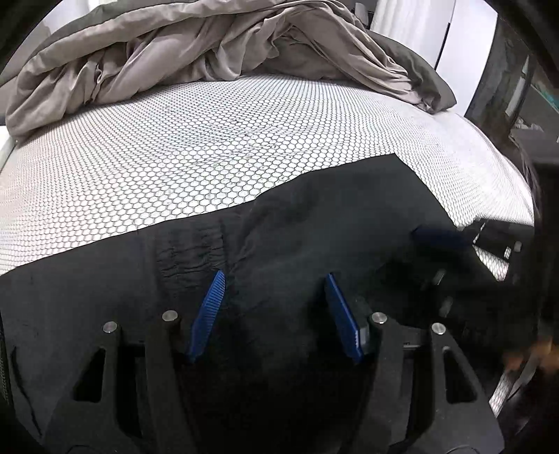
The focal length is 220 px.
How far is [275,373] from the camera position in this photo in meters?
0.101

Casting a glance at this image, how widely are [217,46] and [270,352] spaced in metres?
0.551

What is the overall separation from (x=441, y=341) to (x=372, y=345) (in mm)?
32

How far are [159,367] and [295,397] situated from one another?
0.081 m

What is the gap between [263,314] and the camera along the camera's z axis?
0.124 m

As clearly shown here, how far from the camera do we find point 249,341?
112mm

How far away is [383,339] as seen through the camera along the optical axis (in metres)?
0.066

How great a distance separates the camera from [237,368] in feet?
0.331

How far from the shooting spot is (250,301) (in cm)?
12.8

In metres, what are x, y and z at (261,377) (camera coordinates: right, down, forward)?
(-0.007, 0.086, 0.099)

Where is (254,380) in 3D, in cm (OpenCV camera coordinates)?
(-1.1, 8.7, 9.8)

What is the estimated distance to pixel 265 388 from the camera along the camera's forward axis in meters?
0.095

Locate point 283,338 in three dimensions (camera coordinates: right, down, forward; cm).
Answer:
(0.5, 6.7, 11.5)

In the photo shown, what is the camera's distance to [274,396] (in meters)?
0.092

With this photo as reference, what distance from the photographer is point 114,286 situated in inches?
4.73
